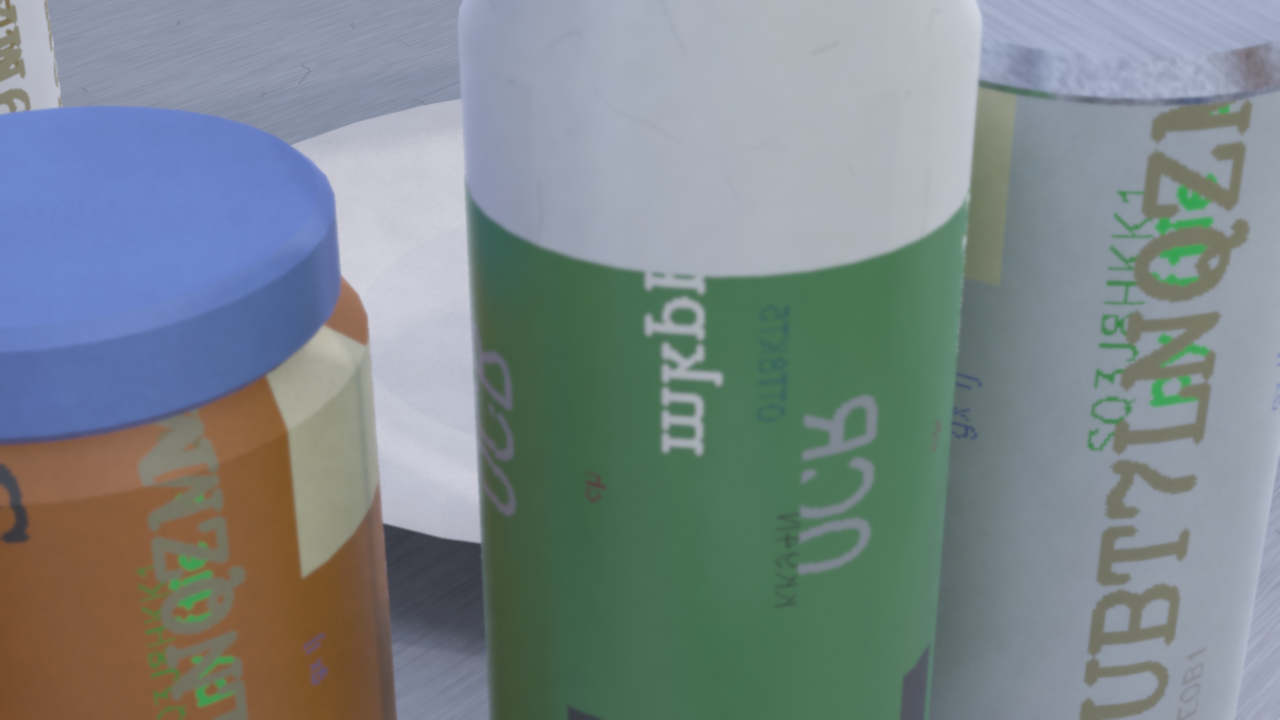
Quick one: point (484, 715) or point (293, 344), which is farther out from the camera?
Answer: Point (484, 715).
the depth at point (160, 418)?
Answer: Around 242 mm.
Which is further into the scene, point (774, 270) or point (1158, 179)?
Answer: Point (1158, 179).
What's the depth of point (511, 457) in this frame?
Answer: Around 247 mm.
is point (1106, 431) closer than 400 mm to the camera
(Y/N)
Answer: Y.
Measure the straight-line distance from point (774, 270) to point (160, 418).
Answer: Around 75 mm.
